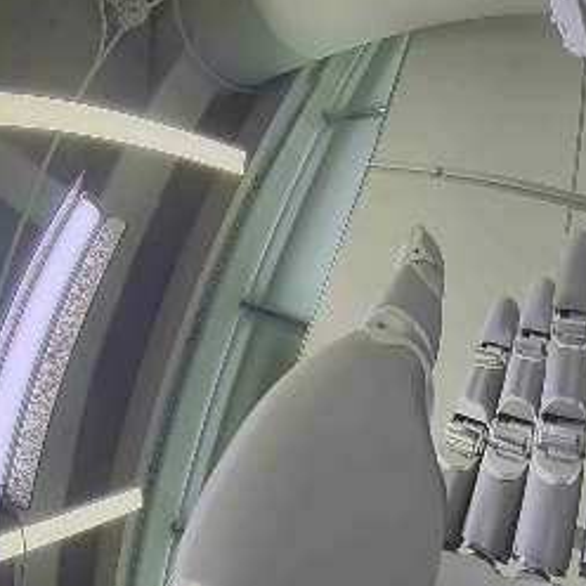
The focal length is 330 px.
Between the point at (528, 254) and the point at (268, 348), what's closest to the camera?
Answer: The point at (528, 254)
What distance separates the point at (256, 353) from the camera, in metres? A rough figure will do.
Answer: 2.0 meters
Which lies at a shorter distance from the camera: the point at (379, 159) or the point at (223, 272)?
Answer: The point at (379, 159)
